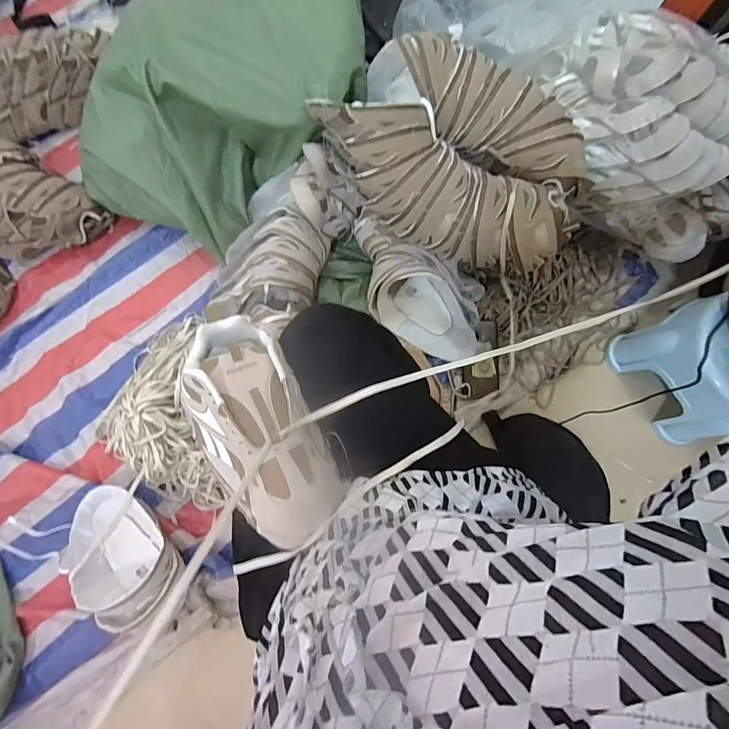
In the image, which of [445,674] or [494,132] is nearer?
[445,674]

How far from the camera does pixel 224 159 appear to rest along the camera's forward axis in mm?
805

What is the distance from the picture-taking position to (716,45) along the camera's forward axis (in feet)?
2.202

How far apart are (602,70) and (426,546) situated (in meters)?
0.828

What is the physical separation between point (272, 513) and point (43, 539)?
0.713 m

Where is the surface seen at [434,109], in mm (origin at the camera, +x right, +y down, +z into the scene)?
(121, -443, 657)

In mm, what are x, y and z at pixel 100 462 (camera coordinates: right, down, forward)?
(-562, 206, 815)

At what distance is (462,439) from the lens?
0.821 m

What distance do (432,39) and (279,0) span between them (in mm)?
297

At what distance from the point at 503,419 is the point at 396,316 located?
0.317 meters

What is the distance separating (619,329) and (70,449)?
1246mm

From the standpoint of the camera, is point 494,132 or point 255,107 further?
point 255,107

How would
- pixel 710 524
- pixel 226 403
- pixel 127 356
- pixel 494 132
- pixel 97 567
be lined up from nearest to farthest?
1. pixel 710 524
2. pixel 226 403
3. pixel 494 132
4. pixel 97 567
5. pixel 127 356

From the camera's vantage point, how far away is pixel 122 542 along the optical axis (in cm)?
74.8

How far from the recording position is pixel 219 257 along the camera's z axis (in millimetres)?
862

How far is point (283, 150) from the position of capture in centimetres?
78.9

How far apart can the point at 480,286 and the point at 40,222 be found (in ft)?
3.154

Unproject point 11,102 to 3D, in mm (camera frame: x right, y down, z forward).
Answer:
(-848, -631, 874)

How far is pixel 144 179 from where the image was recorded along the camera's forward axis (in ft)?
2.461

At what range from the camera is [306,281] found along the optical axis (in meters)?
0.782

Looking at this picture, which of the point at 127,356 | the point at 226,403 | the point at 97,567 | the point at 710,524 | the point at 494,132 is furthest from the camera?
the point at 127,356

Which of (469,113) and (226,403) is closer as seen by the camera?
(226,403)

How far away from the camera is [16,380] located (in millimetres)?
855
